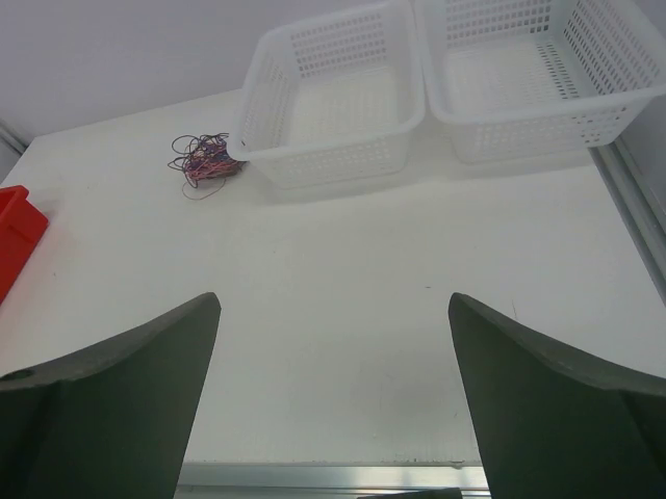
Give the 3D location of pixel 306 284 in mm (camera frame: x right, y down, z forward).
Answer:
(-37, 45, 516)

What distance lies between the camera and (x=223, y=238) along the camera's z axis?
611 millimetres

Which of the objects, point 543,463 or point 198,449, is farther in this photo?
point 198,449

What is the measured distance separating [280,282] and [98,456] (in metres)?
0.46

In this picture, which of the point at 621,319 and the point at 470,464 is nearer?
the point at 470,464

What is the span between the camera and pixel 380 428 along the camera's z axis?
0.40m

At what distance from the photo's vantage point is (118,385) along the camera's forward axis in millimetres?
81

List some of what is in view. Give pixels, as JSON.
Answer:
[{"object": "cables", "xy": [202, 159]}]

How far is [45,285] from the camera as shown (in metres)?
0.65

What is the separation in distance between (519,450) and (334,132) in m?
0.64

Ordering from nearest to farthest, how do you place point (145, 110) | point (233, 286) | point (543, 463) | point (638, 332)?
point (543, 463) < point (638, 332) < point (233, 286) < point (145, 110)

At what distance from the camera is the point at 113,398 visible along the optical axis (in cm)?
7.9

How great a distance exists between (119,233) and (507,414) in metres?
0.72

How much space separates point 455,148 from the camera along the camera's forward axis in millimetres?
541

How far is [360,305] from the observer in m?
0.48

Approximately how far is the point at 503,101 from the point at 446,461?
524 mm

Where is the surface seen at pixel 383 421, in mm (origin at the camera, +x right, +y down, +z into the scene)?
(47, 172, 400)

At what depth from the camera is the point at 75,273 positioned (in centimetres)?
64.6
